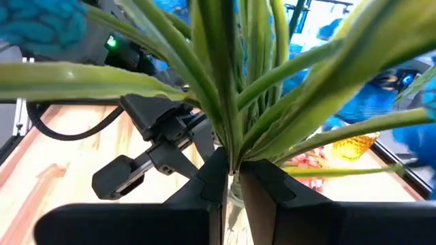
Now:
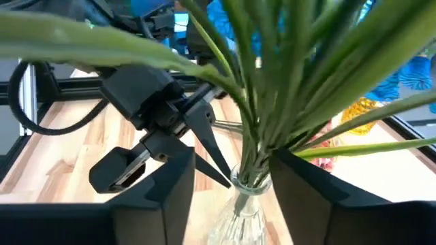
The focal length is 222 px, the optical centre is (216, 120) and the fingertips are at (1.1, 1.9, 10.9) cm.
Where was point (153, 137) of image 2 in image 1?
[159, 149]
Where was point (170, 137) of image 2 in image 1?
[175, 151]
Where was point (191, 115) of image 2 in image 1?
[197, 132]
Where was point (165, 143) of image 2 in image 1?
[169, 156]
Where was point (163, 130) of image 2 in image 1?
[168, 143]
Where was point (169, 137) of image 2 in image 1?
[174, 150]
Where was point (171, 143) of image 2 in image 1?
[175, 156]
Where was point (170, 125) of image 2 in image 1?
[176, 139]
